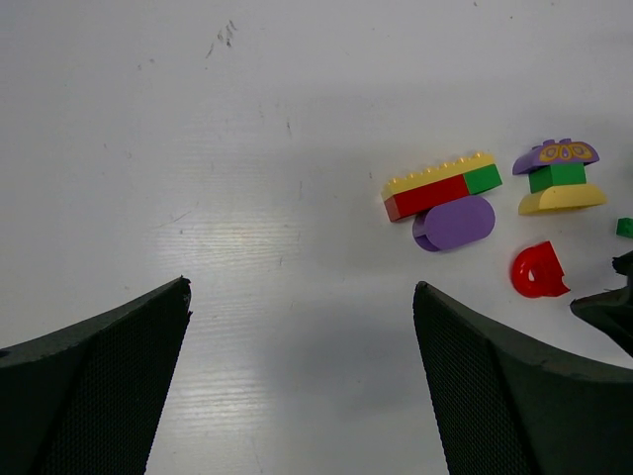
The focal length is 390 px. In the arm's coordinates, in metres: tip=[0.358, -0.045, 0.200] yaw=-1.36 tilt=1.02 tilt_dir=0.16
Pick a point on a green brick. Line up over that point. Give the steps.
Green brick: pixel (625, 223)
Where the gripper would land: (292, 289)
Offset right in the picture ≈ 0.312 m
Offset up in the picture ≈ 0.064 m
Picture right, in the arm's axes = (cos(yaw), sin(yaw)) = (cos(-1.36), sin(-1.36)) = (0.209, -0.978)
Picture up, in the arm's axes = (-sin(yaw), cos(yaw)) = (0.978, 0.209)
Move = offset right * picture right + offset up * picture up = 0.312 * (0.209, -0.978) + 0.064 * (0.978, 0.209) = (0.128, -0.292) m
Goal = tip + move = (0.358, -0.045) + (0.128, -0.292) = (0.486, -0.337) m
Length of the move = sqrt(0.128^2 + (-0.292)^2) = 0.319 m
Lined up already (within 0.02 m)? 0.319 >= 0.02, so no
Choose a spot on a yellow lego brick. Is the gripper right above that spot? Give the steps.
Yellow lego brick: pixel (397, 185)
Where the gripper would land: (292, 289)
Offset right in the picture ≈ 0.086 m
Offset up in the picture ≈ 0.087 m
Picture right, in the arm's axes = (cos(yaw), sin(yaw)) = (cos(-1.36), sin(-1.36)) = (0.209, -0.978)
Picture up, in the arm's axes = (-sin(yaw), cos(yaw)) = (0.978, 0.209)
Move = offset right * picture right + offset up * picture up = 0.086 * (0.209, -0.978) + 0.087 * (0.978, 0.209) = (0.103, -0.066) m
Goal = tip + move = (0.358, -0.045) + (0.103, -0.066) = (0.461, -0.111) m
Length of the move = sqrt(0.103^2 + (-0.066)^2) = 0.122 m
Lined up (within 0.02 m)? 0.122 >= 0.02, so no
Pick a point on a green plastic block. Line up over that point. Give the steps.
Green plastic block: pixel (566, 173)
Where the gripper would land: (292, 289)
Offset right in the picture ≈ 0.237 m
Offset up in the picture ≈ 0.102 m
Picture right, in the arm's axes = (cos(yaw), sin(yaw)) = (cos(-1.36), sin(-1.36)) = (0.209, -0.978)
Picture up, in the arm's axes = (-sin(yaw), cos(yaw)) = (0.978, 0.209)
Move = offset right * picture right + offset up * picture up = 0.237 * (0.209, -0.978) + 0.102 * (0.978, 0.209) = (0.149, -0.210) m
Goal = tip + move = (0.358, -0.045) + (0.149, -0.210) = (0.507, -0.255) m
Length of the move = sqrt(0.149^2 + (-0.210)^2) = 0.257 m
Lined up already (within 0.02 m)? 0.257 >= 0.02, so no
